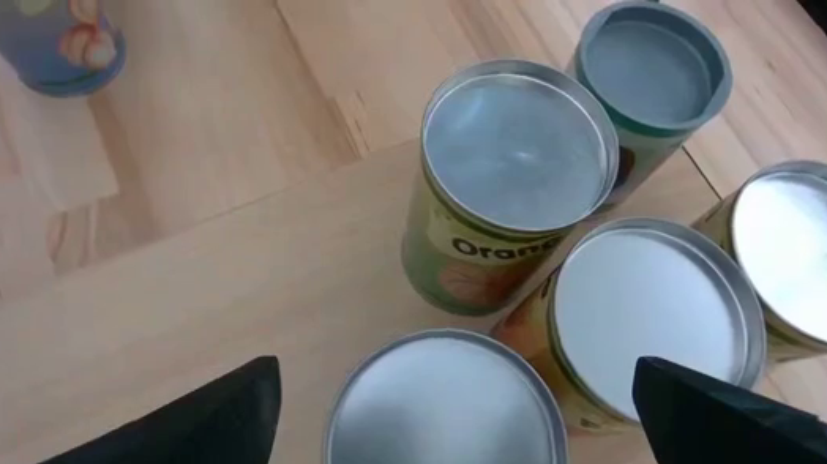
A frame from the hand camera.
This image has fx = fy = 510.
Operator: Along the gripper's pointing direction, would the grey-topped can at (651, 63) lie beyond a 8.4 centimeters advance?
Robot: Yep
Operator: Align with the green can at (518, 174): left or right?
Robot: Right
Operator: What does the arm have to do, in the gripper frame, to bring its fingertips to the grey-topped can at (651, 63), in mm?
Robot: Right by 87 millimeters, up by 69 millimeters, forward by 139 millimeters
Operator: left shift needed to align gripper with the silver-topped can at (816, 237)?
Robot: Nope
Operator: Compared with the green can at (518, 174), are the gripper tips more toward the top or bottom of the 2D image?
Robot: Bottom
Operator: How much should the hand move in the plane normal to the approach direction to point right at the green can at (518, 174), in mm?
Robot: Right by 23 millimeters, up by 31 millimeters
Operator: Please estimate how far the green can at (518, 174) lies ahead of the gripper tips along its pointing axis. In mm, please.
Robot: 76 millimeters
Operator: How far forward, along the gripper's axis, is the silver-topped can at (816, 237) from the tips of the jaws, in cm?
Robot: 7 centimeters
